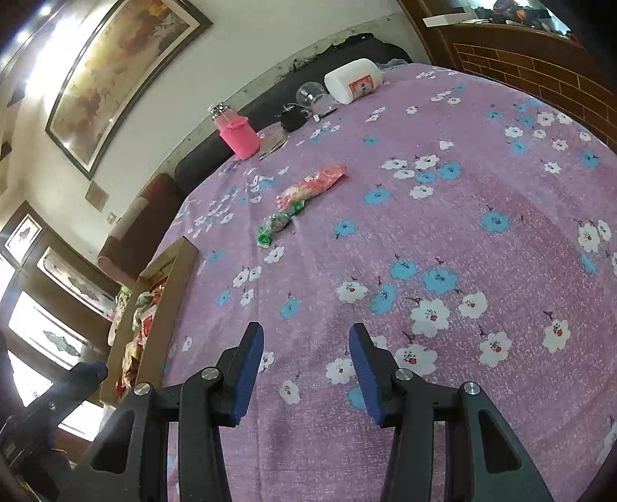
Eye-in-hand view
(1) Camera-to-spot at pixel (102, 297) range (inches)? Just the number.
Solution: 92.2
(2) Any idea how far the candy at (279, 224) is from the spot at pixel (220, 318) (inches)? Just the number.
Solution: 4.9
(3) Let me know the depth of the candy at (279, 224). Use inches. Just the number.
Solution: 10.5
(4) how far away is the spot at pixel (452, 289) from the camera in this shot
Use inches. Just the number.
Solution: 5.0
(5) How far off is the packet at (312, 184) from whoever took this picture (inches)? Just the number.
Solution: 10.4
